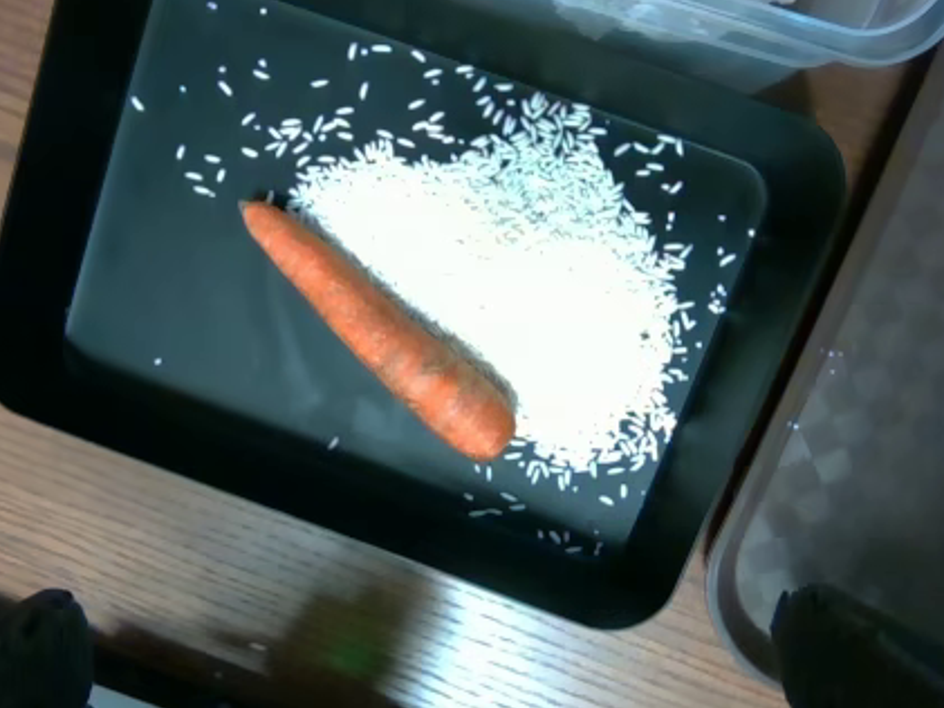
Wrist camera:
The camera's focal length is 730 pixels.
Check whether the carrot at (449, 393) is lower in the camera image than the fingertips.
No.
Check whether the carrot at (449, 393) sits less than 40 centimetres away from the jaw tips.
Yes.
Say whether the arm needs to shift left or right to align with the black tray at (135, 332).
Left.
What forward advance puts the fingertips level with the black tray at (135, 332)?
0.206 metres.
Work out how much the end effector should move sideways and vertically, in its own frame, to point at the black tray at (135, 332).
0.120 metres to the left, 0.046 metres down.
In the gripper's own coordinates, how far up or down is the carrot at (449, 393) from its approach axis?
0.053 metres down.
